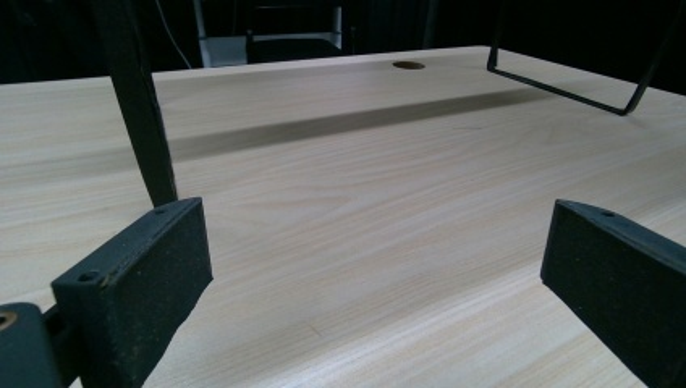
- How far is pixel (406, 31) from me, looking through this camera? Tell me briefly.
- The depth is 247.5 centimetres.
- How far is pixel (478, 303) from me, looking through this camera? Tell me briefly.
- The depth is 16.3 centimetres.
- How far is pixel (33, 175) from me, looking through this camera? Tell me briefly.
- The depth is 24.0 centimetres.
